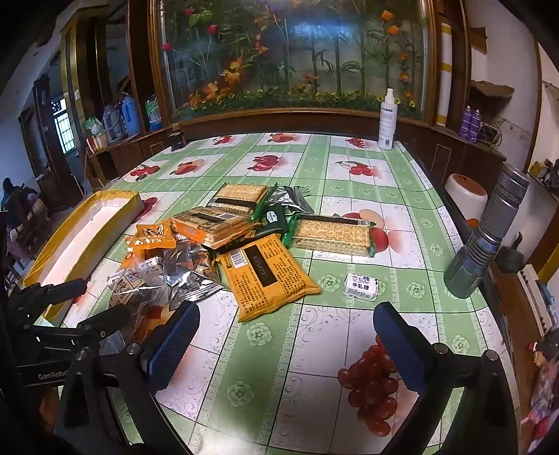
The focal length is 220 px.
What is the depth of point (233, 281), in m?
0.200
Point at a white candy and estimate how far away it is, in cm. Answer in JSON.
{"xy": [362, 287], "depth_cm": 19.1}
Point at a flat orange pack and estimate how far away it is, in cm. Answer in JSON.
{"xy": [266, 273], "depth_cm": 20.5}
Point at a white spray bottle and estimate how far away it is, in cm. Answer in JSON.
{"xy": [387, 119], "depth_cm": 44.7}
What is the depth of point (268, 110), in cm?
111.8
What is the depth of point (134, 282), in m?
0.177
